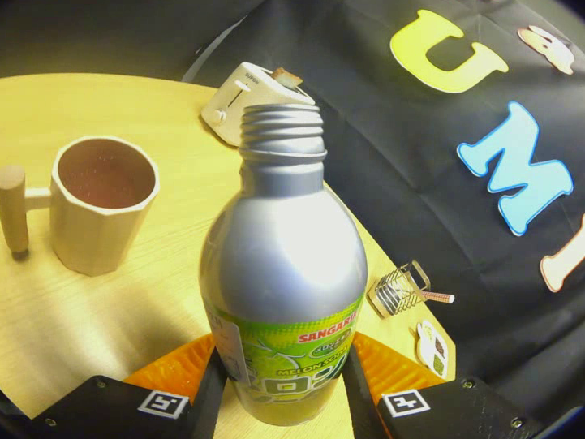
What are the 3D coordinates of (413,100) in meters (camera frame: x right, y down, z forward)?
(0.330, -0.376, 0.604)

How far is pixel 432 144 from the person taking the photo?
610mm

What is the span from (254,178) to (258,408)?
138 millimetres

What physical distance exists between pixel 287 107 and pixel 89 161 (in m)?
0.214

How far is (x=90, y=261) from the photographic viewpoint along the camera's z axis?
178 millimetres

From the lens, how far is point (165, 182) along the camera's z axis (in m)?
0.345

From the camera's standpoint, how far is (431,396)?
62 millimetres

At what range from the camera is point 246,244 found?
7.8 cm

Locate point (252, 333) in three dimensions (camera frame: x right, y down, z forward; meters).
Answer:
(-0.013, 0.043, 0.079)

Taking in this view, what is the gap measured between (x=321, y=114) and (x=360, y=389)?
2.588 feet

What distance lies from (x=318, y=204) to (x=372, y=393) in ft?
0.275

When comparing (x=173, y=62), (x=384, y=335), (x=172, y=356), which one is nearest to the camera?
(x=172, y=356)

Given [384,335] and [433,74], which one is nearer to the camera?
[384,335]

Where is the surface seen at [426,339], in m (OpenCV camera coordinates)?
(0.281, 0.283, 0.449)

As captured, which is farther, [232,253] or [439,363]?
[439,363]

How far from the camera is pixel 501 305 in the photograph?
56.9cm

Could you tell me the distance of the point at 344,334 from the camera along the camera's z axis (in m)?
0.092

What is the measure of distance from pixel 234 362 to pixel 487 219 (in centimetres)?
72.6

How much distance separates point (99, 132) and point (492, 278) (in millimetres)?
990

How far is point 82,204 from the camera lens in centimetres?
13.4

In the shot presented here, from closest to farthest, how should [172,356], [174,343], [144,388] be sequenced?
1. [144,388]
2. [172,356]
3. [174,343]

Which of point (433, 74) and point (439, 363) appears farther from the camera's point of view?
point (433, 74)

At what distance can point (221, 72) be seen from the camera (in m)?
0.870
